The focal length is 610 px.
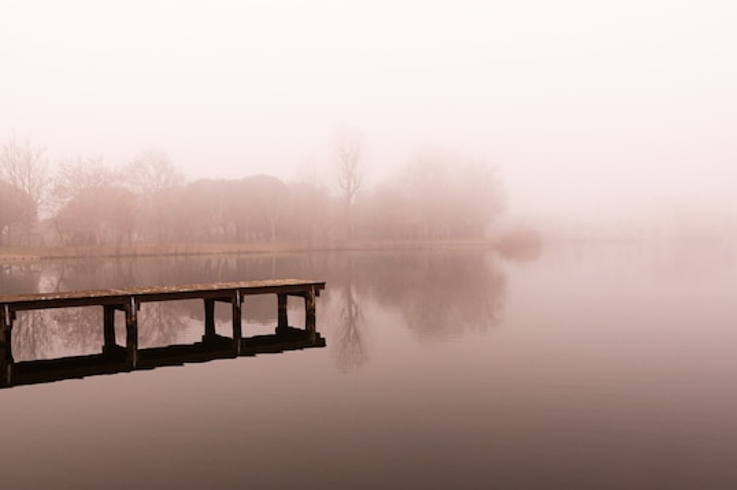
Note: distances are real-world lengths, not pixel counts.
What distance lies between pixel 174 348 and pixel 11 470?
34.9 feet

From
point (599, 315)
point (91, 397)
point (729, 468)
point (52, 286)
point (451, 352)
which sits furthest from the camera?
point (52, 286)

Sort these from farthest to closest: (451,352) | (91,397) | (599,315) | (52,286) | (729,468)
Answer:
(52,286) → (599,315) → (451,352) → (91,397) → (729,468)

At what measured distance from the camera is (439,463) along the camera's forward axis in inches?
395

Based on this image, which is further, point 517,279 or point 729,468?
point 517,279

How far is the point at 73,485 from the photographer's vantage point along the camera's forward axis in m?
9.40

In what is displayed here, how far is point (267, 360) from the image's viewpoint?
1872 centimetres

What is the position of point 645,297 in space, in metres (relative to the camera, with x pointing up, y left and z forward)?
(-2.97, -15.56, 33.97)

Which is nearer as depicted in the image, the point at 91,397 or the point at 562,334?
the point at 91,397

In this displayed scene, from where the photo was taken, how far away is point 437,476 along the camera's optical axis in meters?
9.48

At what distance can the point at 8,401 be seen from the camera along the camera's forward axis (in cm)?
1435

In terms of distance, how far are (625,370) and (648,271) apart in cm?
3876

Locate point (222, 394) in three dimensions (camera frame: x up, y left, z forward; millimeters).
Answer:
(-3620, 3515, 14655)

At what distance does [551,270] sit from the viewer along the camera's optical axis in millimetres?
54281

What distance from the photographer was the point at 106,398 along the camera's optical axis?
14.5 m

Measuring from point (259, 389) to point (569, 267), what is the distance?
47.4 m

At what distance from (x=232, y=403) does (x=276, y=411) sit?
4.35 feet

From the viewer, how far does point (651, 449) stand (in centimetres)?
1070

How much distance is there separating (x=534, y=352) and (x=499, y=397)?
5867 millimetres

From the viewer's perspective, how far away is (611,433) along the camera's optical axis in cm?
1163

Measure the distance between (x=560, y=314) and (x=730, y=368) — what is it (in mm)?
11124

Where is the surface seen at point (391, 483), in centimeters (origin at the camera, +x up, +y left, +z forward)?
(-365, -35, 925)

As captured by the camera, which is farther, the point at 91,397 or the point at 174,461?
the point at 91,397
